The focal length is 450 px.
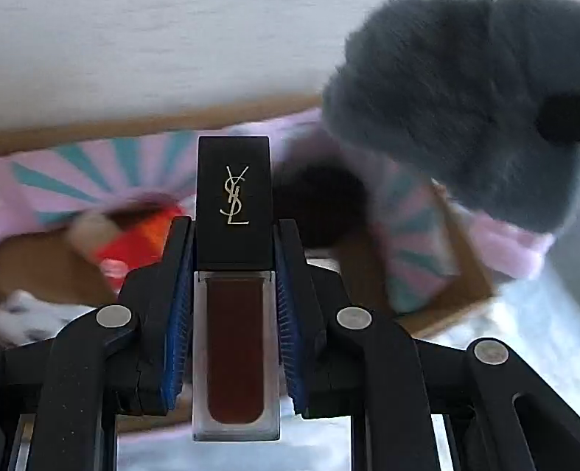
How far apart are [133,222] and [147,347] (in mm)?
248

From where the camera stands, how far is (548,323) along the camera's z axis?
372 mm

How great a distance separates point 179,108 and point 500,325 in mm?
316

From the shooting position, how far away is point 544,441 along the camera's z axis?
2.46 inches

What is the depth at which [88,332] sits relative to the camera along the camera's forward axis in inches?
3.07

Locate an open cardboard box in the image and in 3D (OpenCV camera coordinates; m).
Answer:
(455, 293), at (0.108, 0.041, 0.279)

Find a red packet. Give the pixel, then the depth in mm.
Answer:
[135,249], 287 mm

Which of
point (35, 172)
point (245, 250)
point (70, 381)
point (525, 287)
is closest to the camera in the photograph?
point (70, 381)

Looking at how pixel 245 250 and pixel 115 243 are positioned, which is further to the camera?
pixel 115 243

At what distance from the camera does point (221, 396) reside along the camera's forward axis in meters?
0.102

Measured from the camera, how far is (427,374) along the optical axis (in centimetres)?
8.0

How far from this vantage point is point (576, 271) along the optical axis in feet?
1.274

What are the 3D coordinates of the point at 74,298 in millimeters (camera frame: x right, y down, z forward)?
(-147, 49, 290)

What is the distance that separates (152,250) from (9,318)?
0.353 ft

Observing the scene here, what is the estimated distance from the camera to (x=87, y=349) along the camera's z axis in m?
0.074

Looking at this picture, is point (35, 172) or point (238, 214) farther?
point (35, 172)

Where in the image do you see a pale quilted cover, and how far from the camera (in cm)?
(551, 278), 39.8 cm

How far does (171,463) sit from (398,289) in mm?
193

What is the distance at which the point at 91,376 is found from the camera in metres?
0.069

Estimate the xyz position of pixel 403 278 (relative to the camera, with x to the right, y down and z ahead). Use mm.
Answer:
(80, 32, 313)

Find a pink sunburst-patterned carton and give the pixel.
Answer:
(87,175)
